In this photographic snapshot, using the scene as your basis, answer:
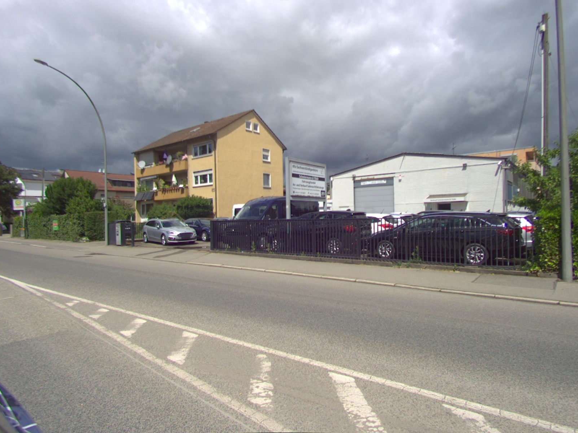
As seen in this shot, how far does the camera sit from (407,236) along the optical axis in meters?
11.1

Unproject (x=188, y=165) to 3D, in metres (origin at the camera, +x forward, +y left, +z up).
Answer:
(36.27, 10.20, 5.07)

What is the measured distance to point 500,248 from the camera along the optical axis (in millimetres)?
9559

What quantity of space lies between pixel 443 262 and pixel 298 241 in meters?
4.90

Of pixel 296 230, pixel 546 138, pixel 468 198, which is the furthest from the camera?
pixel 468 198

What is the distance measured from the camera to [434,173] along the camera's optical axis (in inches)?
1175

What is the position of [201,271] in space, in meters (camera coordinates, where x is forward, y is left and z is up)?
(11.02, 2.67, -1.63)

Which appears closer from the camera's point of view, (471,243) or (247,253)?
(471,243)

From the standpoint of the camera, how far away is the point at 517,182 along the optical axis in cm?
3115

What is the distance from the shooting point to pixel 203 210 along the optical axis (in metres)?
32.0

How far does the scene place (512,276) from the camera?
8479 mm

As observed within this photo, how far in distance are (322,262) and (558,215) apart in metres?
6.41

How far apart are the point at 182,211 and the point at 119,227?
11.1 m

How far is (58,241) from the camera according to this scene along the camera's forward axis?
2680 cm

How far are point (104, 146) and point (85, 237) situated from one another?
706cm

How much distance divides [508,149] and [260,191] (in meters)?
35.2

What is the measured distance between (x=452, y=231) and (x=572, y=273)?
3.05 m

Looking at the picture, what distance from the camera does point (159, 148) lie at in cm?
3935

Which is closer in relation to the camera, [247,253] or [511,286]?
[511,286]

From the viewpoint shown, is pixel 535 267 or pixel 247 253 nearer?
pixel 535 267

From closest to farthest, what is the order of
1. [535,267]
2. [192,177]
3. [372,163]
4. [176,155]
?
[535,267] < [372,163] < [192,177] < [176,155]

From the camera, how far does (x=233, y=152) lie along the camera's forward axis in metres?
35.1

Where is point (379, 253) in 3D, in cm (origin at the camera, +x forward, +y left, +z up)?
(1178, -294, -119)
